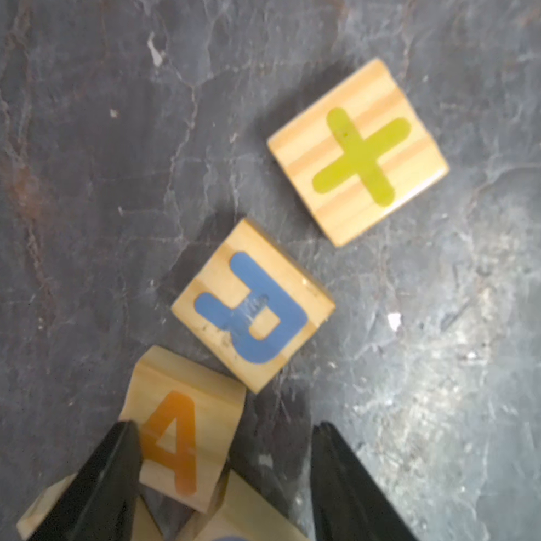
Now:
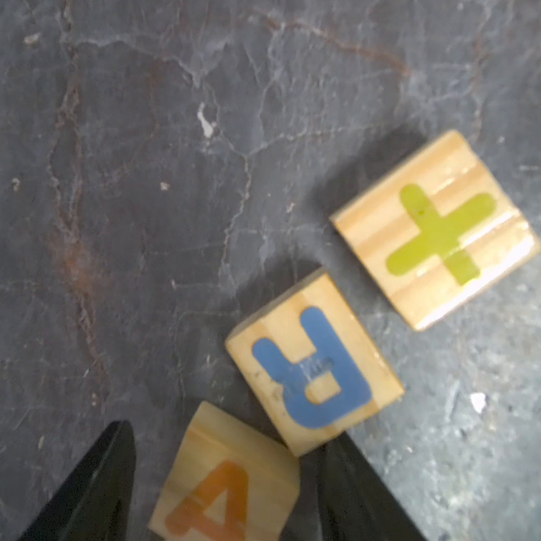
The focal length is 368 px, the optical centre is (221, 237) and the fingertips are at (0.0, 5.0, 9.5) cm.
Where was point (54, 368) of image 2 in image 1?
[1, 293]
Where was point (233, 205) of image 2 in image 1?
[179, 134]
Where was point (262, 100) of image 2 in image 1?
[210, 31]
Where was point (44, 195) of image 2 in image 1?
out of view
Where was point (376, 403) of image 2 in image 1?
[312, 325]
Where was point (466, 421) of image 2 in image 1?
[383, 339]
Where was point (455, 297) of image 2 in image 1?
[372, 215]
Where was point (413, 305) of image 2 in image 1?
[334, 221]
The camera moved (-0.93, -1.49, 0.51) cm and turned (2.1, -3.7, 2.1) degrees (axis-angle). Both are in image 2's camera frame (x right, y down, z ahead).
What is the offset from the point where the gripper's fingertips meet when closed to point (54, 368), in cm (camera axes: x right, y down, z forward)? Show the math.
Match in image 1: (1, 293)
Lens distortion: small, but non-square pixels can throw off triangulation
Depth: about 11.5 cm
Right of the camera: about -5.2 cm
Down from the camera: about 3.8 cm
Offset = (right, down, depth) - fingertips = (-5.2, 3.8, 11.5) - (0.0, 5.0, 9.5) = (-5.2, -1.2, 2.0) cm
Would the fingertips close on that exact spot? no
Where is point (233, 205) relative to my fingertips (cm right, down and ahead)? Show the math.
Match in image 1: (179, 134)
Lens distortion: small, but non-square pixels can throw off triangulation
Depth: about 10.1 cm
Right of the camera = (x - centre x) * depth / focal length = (233 - 221) * 10.1 / 368 = 0.3 cm
Down from the camera = (y - centre y) * depth / focal length = (205 - 237) * 10.1 / 368 = -0.9 cm
Offset = (right, down, depth) - fingertips = (0.3, -0.9, 10.1) - (0.0, 5.0, 9.5) = (0.3, -5.9, 0.6) cm
Would the fingertips close on that exact spot? no
